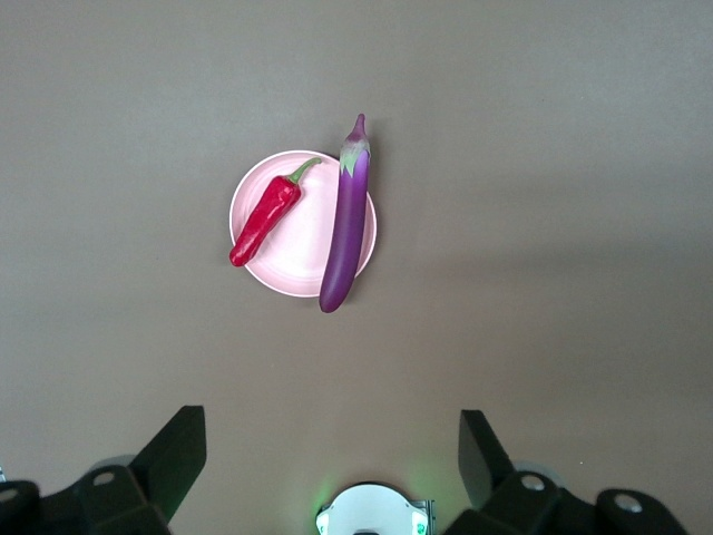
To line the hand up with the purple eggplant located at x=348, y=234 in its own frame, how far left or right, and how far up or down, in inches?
In the end effector's frame, pointing the fingers straight at the purple eggplant located at x=348, y=234 calls for a shift of 0.2 in left and 3.0 in up.
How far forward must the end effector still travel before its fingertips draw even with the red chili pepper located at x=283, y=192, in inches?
Roughly 15.9 in.
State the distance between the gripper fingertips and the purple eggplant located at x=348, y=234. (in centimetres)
About 38.2 cm straight-line.
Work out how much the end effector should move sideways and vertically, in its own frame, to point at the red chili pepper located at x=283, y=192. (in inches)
The gripper should go 3.5 in left and 5.1 in up.
